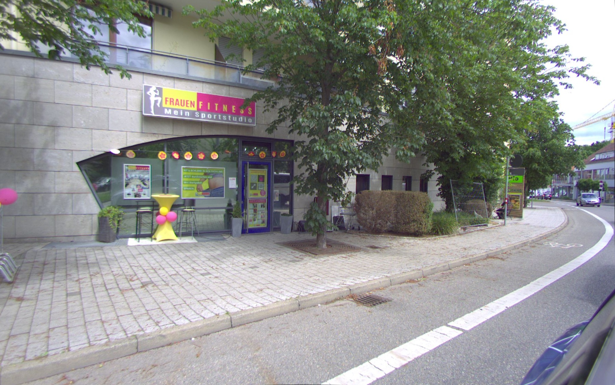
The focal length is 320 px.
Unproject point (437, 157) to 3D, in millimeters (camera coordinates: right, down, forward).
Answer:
(5544, -1241, 13176)

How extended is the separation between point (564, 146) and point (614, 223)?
14773mm

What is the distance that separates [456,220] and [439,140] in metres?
3.24

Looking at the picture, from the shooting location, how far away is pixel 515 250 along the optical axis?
883 centimetres

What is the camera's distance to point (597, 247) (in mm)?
8999

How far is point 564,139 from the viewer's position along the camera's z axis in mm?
27158

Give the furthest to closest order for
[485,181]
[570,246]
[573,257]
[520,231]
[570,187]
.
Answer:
[570,187] → [485,181] → [520,231] → [570,246] → [573,257]

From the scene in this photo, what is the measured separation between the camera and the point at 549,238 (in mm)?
10953

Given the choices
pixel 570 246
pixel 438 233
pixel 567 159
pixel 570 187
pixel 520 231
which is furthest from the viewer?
pixel 570 187

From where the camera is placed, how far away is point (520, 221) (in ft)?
53.5

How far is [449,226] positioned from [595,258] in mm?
4158

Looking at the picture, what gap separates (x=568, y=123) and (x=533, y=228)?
2218 cm

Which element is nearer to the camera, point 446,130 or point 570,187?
point 446,130

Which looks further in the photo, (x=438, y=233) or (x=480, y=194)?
(x=480, y=194)

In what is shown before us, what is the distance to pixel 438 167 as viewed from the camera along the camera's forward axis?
484 inches

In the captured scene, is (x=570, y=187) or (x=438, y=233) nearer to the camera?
(x=438, y=233)

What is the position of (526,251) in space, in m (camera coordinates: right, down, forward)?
(6.06, 1.63, 8.66)

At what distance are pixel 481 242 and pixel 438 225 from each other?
1.68 meters

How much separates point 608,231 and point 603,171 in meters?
73.6

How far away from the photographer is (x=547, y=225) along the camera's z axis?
1456cm

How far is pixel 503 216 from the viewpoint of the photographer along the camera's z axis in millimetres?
18661

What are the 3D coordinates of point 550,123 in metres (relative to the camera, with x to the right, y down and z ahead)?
(21.96, -5.59, 28.31)

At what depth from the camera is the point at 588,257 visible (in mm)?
7596
